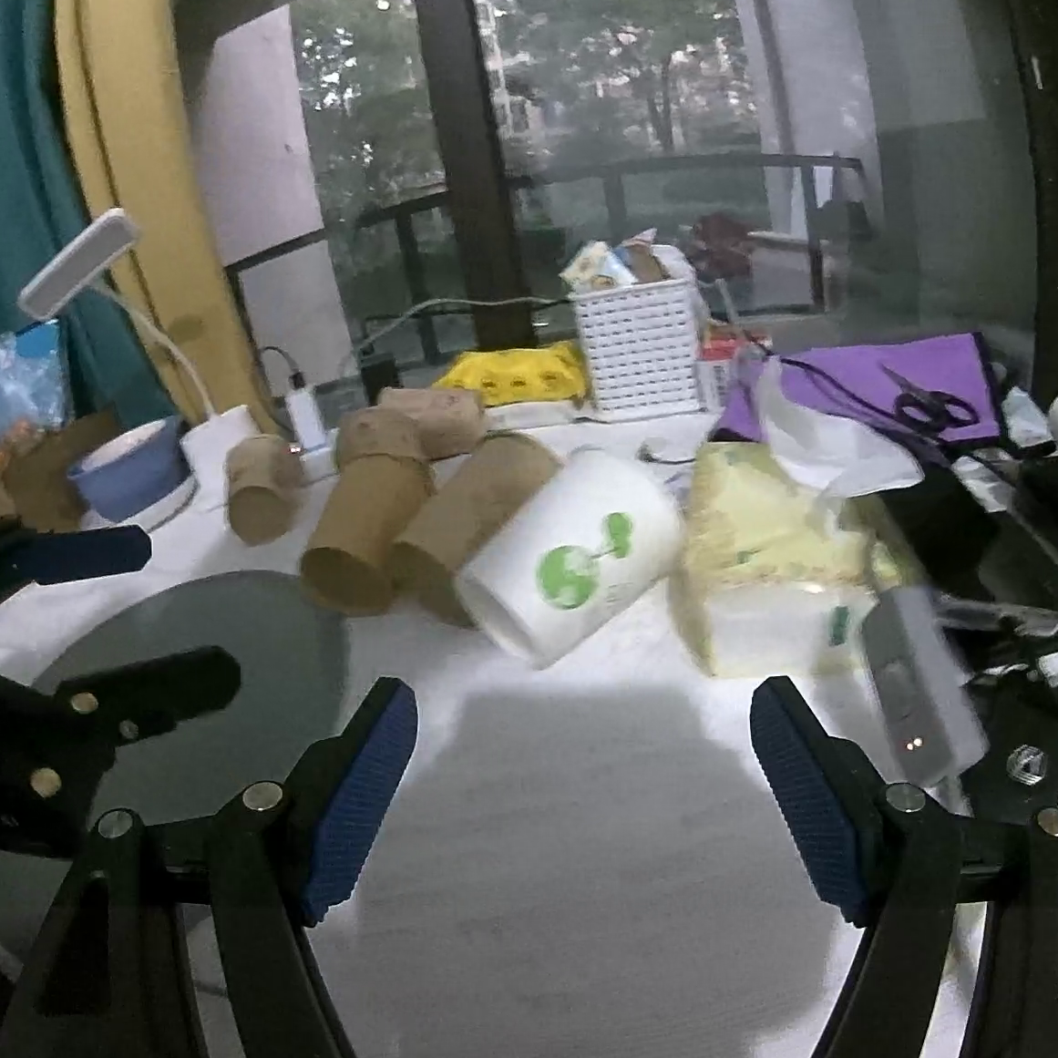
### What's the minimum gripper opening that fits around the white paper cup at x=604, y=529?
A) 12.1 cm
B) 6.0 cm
B)

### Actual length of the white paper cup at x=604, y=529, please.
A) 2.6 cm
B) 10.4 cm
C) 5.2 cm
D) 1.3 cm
B)

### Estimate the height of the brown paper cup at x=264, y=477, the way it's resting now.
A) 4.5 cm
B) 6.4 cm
B)

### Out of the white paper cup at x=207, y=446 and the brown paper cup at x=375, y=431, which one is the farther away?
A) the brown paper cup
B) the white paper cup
B)

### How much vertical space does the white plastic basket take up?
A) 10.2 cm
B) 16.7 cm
A)

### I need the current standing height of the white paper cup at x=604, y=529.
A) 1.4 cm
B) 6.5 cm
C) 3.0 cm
B)

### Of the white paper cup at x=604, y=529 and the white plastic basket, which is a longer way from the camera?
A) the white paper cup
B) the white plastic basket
B)

